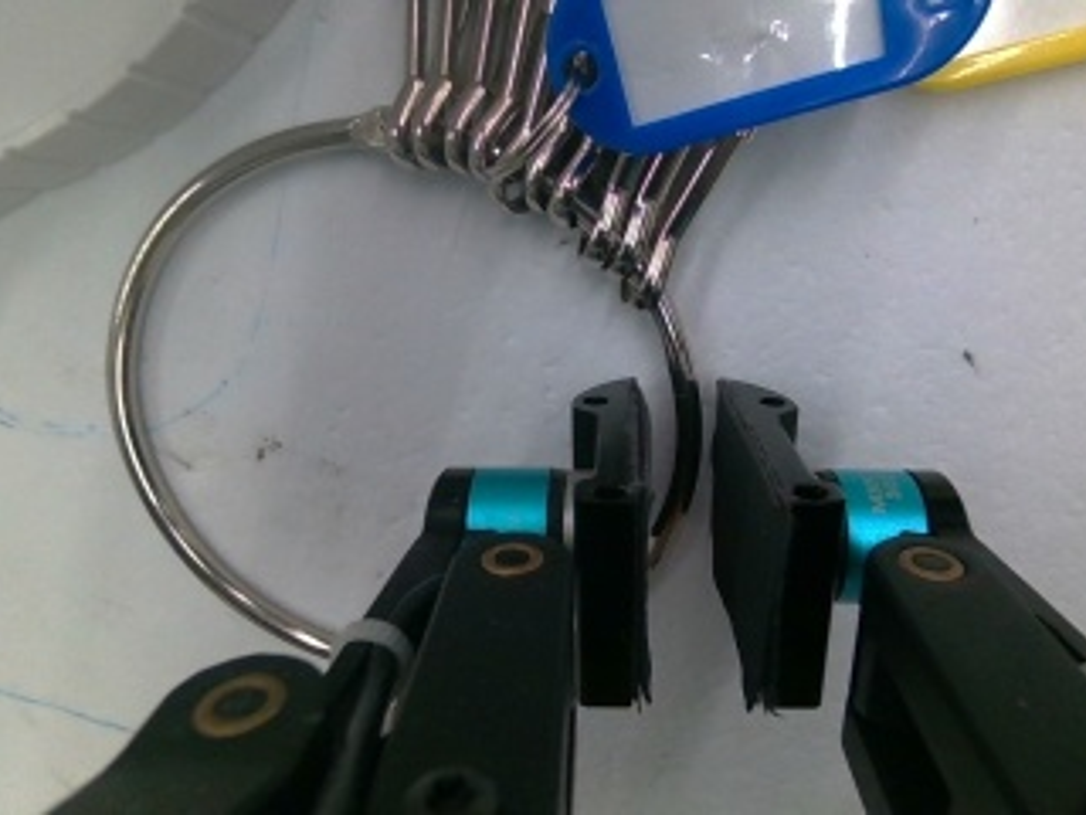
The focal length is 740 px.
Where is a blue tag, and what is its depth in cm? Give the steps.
Location: (710, 66)
Endpoints: (551, 76), (924, 76)
Size in pixels = 924 - 551 = 373 px
Real size ≈ 4.1 cm
Depth = focal length · real size / size in pixels = 740 · 4.1 / 373 = 8.1 cm
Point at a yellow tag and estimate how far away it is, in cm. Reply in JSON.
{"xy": [1033, 39], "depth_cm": 9.2}
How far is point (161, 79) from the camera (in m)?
0.094
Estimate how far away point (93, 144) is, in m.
0.099
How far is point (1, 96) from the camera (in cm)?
9.1
